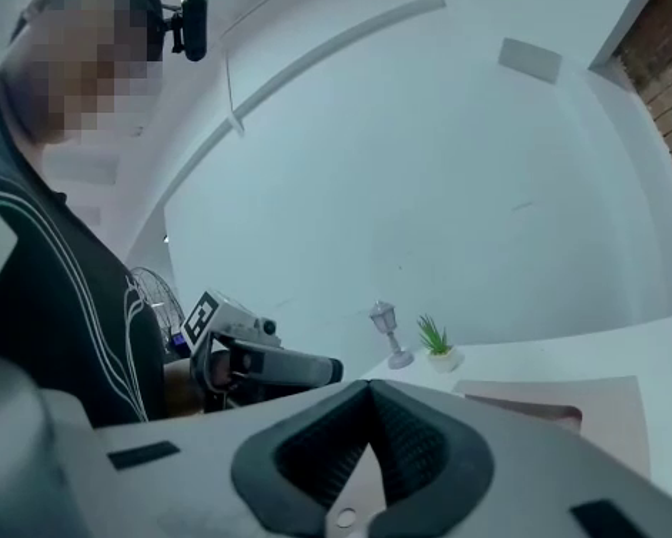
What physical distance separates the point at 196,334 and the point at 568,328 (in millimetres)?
955

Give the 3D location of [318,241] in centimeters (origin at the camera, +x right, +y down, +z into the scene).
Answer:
(-7.0, -10.8, 86.7)

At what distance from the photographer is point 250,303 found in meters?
1.078

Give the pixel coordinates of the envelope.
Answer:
(604,414)

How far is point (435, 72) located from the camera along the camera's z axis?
1.942 feet

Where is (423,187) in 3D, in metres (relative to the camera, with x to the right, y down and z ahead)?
(0.289, -0.280, 0.664)

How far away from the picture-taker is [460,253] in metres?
0.625

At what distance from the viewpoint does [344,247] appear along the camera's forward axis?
0.816m

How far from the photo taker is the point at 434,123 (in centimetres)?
62.2

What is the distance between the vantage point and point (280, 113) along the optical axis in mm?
931

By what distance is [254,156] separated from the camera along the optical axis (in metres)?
1.015

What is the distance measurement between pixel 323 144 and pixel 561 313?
1.097 meters

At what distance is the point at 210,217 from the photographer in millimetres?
1204

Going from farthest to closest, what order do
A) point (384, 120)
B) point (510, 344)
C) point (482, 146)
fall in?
point (384, 120)
point (482, 146)
point (510, 344)

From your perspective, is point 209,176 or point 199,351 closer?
point 199,351

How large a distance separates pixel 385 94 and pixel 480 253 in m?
0.704

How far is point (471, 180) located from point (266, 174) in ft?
2.900

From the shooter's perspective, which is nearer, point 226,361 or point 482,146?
point 226,361
